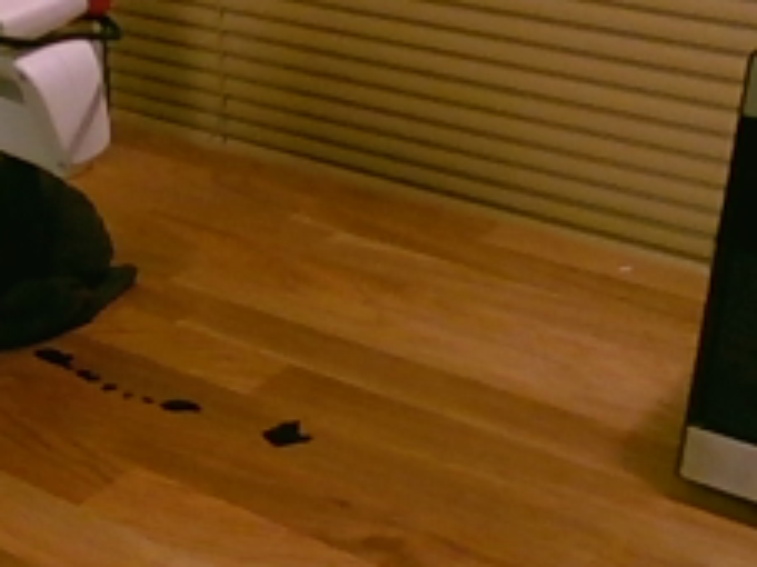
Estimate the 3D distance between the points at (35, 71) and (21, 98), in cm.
3.6
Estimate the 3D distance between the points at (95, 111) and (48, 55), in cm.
4.2
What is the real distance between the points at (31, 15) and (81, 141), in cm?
7.5
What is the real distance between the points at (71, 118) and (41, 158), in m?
0.037
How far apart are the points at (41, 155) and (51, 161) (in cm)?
0.8
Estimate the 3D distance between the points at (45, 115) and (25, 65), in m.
0.029
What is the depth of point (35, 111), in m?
0.741
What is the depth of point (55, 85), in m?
0.724
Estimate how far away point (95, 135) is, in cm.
75.3
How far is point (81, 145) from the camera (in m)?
0.748
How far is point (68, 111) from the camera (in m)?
0.734
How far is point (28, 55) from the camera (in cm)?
71.6
